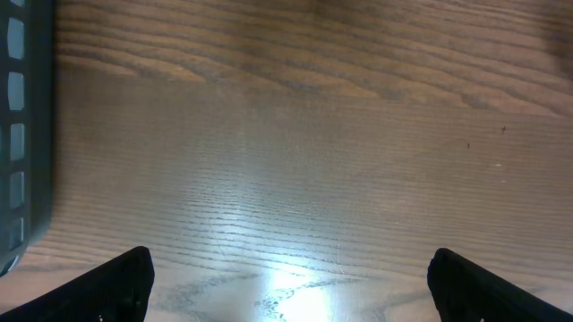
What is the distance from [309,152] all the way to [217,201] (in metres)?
0.100

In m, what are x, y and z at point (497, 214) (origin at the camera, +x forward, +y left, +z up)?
(0.295, -0.213, -0.054)

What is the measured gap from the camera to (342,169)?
28.1 cm

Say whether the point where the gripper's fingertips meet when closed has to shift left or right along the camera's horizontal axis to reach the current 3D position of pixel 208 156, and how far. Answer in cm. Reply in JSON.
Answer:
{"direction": "left", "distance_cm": 7.5}

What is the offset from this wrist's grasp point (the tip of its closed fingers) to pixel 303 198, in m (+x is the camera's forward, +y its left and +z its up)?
(0.188, -0.014, -0.002)

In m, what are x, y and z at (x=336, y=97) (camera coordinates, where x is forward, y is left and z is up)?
(0.271, -0.044, 0.060)

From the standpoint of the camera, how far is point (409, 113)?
27.7cm

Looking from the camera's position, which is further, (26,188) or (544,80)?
(544,80)

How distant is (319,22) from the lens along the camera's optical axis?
26.2 centimetres

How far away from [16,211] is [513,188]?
43.9cm

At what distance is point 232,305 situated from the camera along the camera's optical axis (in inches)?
11.61

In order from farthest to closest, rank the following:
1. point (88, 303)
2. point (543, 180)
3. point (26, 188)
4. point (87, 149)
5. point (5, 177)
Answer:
point (543, 180)
point (87, 149)
point (26, 188)
point (5, 177)
point (88, 303)

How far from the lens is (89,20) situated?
9.93 inches

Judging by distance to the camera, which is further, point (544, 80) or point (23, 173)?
point (544, 80)

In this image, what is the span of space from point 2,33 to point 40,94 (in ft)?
0.185

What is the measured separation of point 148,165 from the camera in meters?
0.272

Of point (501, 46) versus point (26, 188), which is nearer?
point (26, 188)

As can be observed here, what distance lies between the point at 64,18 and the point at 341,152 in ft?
0.897

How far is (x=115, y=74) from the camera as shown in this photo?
259 millimetres

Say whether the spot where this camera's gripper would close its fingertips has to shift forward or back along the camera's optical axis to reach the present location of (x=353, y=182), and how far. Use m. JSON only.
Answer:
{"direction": "forward", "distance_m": 0.188}

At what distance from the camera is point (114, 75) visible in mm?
259

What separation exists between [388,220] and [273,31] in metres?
0.211

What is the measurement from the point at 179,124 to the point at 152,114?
2.6cm

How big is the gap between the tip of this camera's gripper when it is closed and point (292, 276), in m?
0.215

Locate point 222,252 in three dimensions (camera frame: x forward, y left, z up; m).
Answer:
(0.287, 0.066, -0.090)

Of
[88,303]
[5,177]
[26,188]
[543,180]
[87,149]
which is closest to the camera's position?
[88,303]

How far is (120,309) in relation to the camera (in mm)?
82
